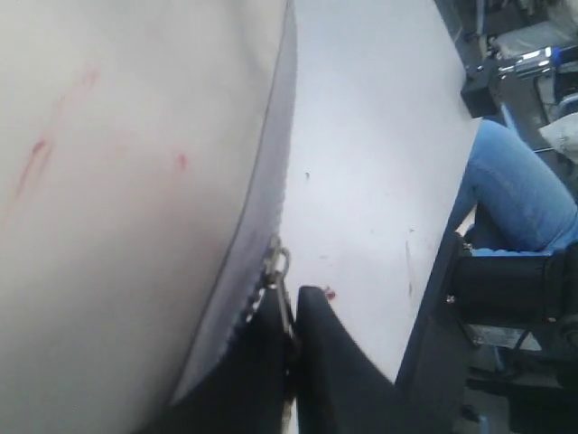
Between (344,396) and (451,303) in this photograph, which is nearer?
(344,396)

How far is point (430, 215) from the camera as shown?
468 millimetres

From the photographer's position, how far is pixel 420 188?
1.514 feet

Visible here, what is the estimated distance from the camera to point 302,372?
0.316 feet

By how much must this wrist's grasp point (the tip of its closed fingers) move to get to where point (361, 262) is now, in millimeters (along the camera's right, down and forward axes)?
(61, 23, 254)

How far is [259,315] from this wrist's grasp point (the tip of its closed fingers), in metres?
0.02

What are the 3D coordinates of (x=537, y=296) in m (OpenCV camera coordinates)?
(0.231, 0.091, 0.415)

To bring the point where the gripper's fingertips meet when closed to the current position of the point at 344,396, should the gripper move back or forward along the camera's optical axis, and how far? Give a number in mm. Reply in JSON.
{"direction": "back", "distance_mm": 50}

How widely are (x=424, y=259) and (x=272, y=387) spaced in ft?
1.32

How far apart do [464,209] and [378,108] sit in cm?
19.6

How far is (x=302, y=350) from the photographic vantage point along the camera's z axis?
0.318ft

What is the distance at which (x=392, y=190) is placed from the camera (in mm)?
422

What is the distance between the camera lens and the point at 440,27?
555 mm

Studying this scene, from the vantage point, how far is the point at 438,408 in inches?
16.61

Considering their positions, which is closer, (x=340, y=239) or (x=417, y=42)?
(x=340, y=239)

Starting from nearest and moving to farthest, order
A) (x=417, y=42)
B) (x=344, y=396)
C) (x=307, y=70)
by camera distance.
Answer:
(x=344, y=396), (x=307, y=70), (x=417, y=42)

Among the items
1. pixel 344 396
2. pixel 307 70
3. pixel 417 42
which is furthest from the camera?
pixel 417 42

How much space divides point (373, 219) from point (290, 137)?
11.8 centimetres

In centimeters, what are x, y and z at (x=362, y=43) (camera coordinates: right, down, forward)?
(7.1, -14.4, 42.1)

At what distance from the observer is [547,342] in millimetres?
427

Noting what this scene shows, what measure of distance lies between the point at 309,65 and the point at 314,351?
30.6 centimetres

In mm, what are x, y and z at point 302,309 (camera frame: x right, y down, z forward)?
(3, 26, 102)

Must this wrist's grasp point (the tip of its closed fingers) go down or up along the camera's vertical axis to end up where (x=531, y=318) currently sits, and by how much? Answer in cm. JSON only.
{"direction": "down", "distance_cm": 8.2}

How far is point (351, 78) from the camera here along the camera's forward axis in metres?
0.40

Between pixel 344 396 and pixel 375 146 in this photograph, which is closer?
pixel 344 396

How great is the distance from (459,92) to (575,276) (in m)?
0.27

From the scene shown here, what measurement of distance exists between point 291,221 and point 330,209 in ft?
0.15
